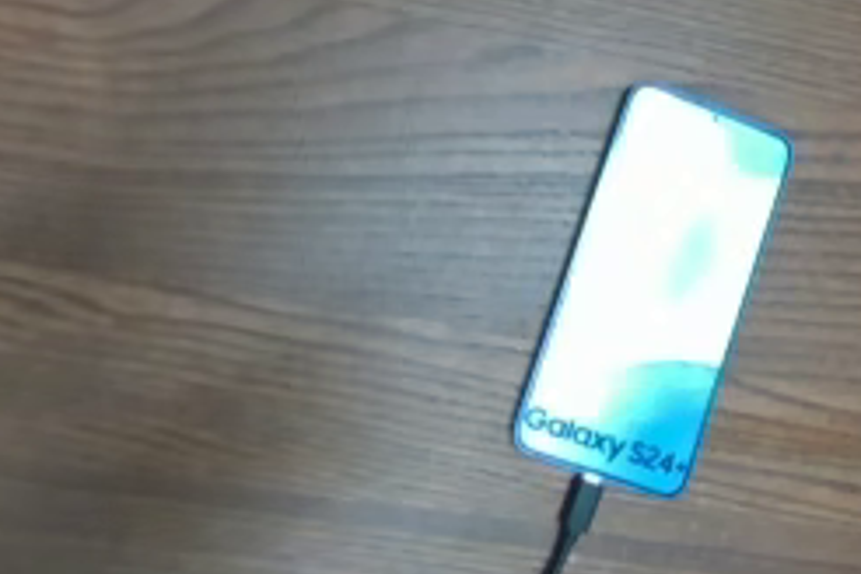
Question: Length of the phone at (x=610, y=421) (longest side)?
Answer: approx. 6.2 inches

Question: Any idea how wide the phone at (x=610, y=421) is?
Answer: approx. 2.9 inches

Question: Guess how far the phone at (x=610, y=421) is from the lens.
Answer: approx. 18.1 inches

